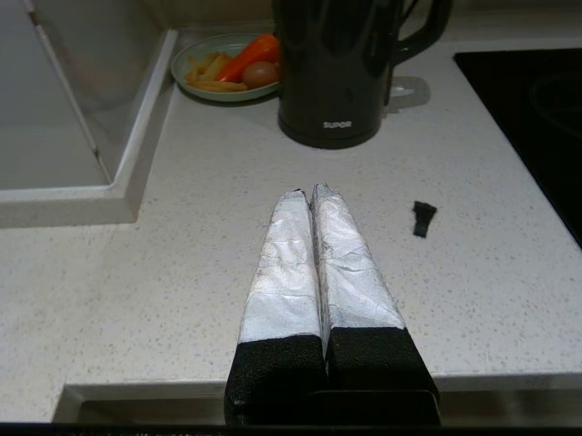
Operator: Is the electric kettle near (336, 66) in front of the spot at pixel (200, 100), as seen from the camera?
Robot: yes
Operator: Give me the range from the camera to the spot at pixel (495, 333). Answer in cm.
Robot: I'd estimate 35.1 cm.
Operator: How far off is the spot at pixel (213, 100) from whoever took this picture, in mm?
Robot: 584 mm or so.
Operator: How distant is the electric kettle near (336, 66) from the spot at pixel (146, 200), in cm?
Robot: Roughly 26.5 cm in a straight line.
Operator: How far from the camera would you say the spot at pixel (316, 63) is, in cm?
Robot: Around 44.5 cm.
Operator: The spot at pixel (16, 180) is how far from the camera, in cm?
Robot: 39.8 cm or so.
